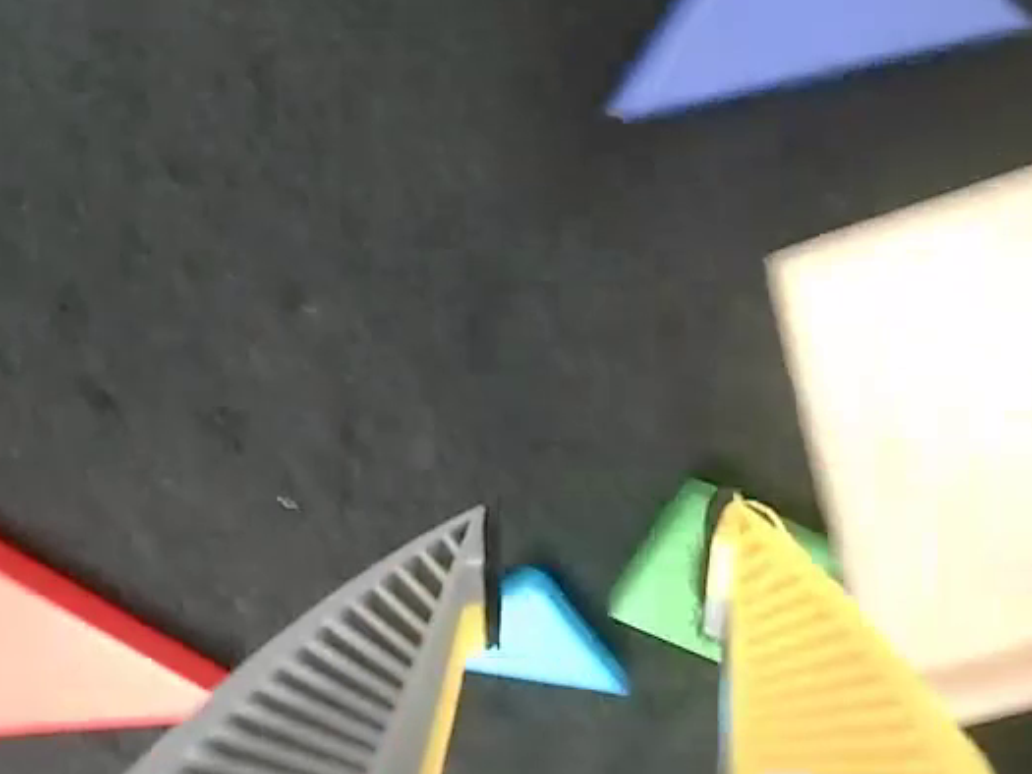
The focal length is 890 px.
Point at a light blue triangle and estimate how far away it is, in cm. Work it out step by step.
Pixel: (541, 635)
Edge pixels: (547, 685), (563, 578)
Apparent size = sqrt((563 - 547)^2 + (685 - 578)^2) = 108 px
True size: about 2.4 cm
Distance = focal length * true size / apparent size = 890 * 2.4 / 108 = 19.8 cm
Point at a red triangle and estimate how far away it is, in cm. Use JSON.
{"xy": [28, 643], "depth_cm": 19.3}
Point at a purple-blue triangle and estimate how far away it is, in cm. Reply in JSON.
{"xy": [818, 14], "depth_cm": 13.3}
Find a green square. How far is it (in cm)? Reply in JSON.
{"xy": [671, 554], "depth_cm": 18.3}
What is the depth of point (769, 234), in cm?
15.7
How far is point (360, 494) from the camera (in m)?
0.18
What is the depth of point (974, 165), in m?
0.15
